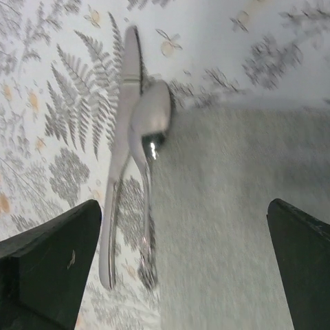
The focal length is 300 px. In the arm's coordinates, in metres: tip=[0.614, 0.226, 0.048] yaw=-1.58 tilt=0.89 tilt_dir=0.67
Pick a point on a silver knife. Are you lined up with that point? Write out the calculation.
Silver knife: pixel (121, 137)
Going straight down, the gripper lands at: (223, 187)
Gap right in the picture ≈ -0.084 m
Gap up in the picture ≈ 0.024 m
Picture right, in the arm's axes = (cos(yaw), sin(yaw)) = (cos(-1.58), sin(-1.58)) = (-0.009, -1.000)
Picture up, in the arm's axes = (-sin(yaw), cos(yaw)) = (1.000, -0.009)
Move = gap right * picture right + gap up * picture up = -0.084 * (-0.009, -1.000) + 0.024 * (1.000, -0.009) = (0.025, 0.084) m
Goal = tip + move = (0.614, 0.226) + (0.025, 0.084) = (0.639, 0.310) m
Length of the move = sqrt(0.025^2 + 0.084^2) = 0.088 m
Lined up (within 0.02 m)? 0.088 >= 0.02, so no
